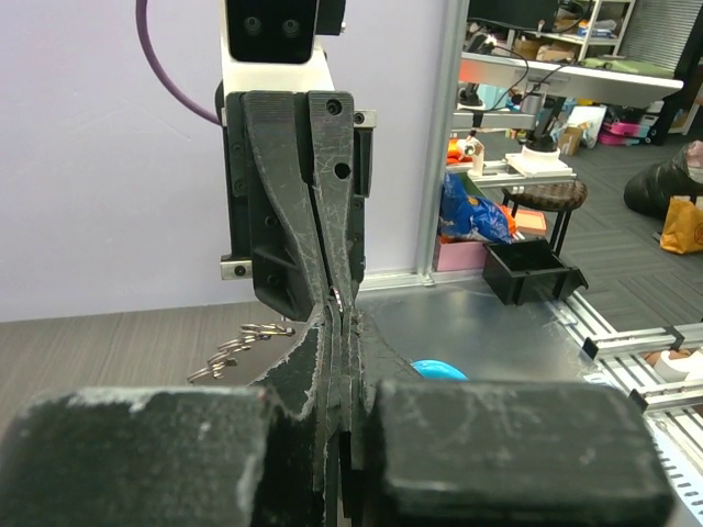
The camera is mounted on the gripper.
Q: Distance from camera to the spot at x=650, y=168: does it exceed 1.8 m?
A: yep
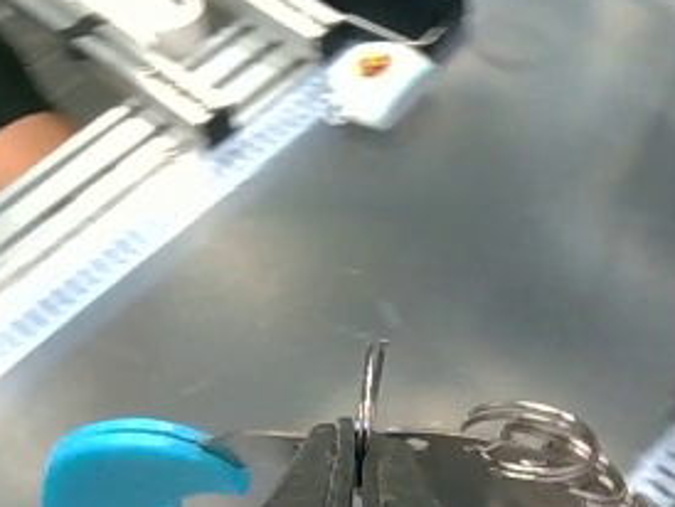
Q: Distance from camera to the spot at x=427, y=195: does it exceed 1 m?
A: nope
